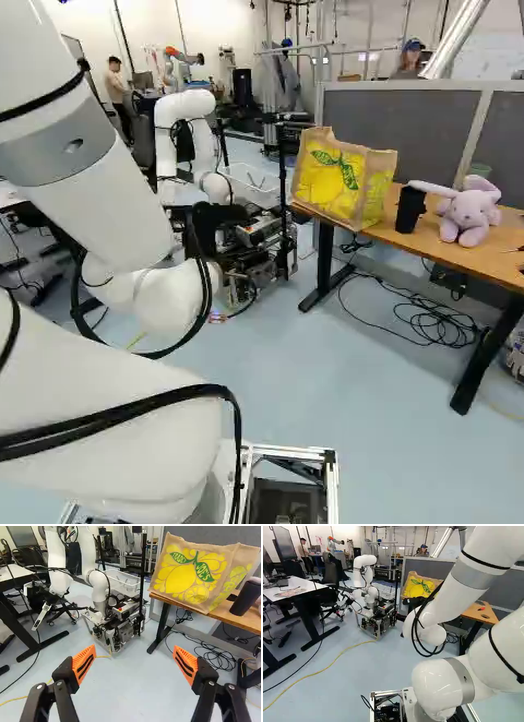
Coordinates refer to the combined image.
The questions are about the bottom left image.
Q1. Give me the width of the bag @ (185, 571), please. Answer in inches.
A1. approximately 17.4 in

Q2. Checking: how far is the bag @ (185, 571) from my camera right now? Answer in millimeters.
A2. approximately 579 mm

